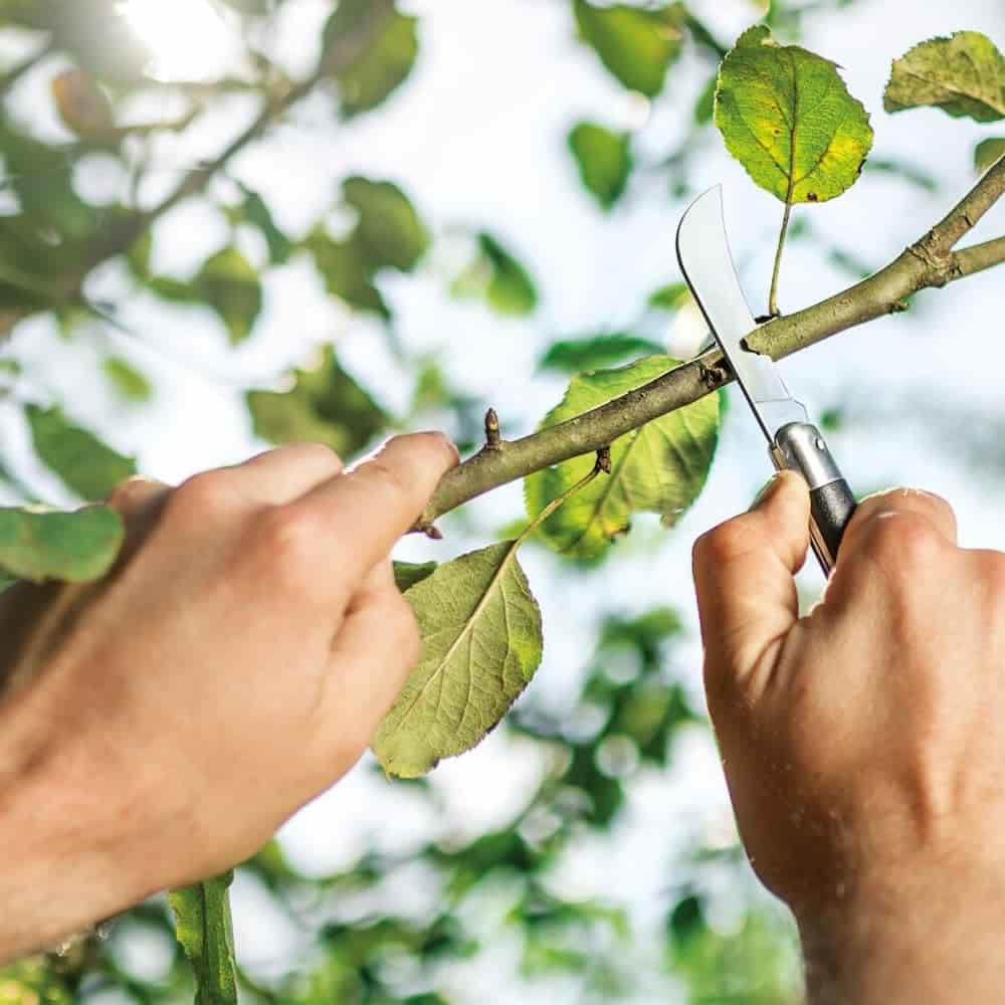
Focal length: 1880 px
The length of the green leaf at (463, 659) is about 0.08 m.
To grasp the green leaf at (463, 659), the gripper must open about 0.04 m.
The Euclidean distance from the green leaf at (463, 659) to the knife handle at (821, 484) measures 0.12 m.
